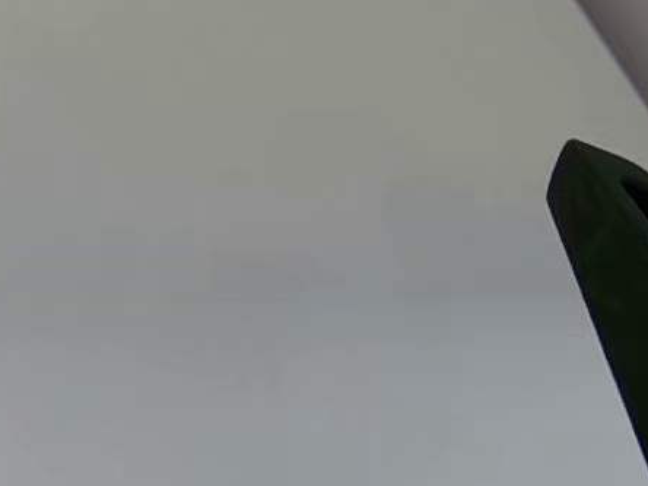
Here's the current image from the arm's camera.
Input: For the surface at (480, 137) and the surface at (240, 161), which is farther from the camera? Return JSON.
Output: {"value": "surface at (480, 137)"}
Input: For the surface at (523, 142) and the surface at (248, 483), which is farther from the camera? Return JSON.
Output: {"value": "surface at (523, 142)"}
Input: For the surface at (531, 451) and the surface at (353, 86), which is farther from the camera? Return JSON.
Output: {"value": "surface at (353, 86)"}
Input: How far apart, point to point, are the surface at (480, 137) and the surface at (523, 142)? Give it in centimeters. Return JSON.
Output: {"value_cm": 2}
Input: What depth does the camera see the surface at (399, 31) at? Give it in centimeters. Return JSON.
Output: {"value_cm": 56}
